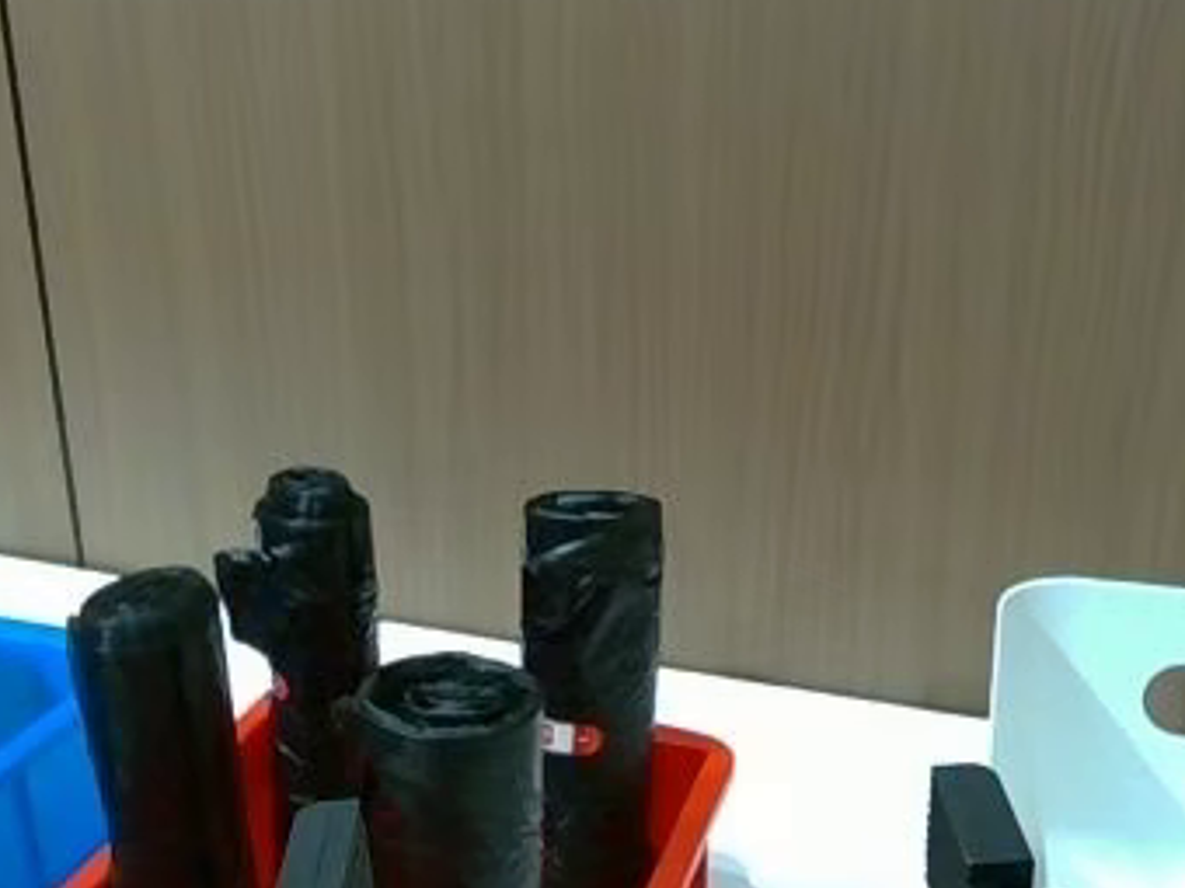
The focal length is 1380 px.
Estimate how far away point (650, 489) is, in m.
0.64
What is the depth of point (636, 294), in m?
0.61
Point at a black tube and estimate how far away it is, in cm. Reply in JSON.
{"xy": [148, 635], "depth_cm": 36.9}
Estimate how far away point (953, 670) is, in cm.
62.1
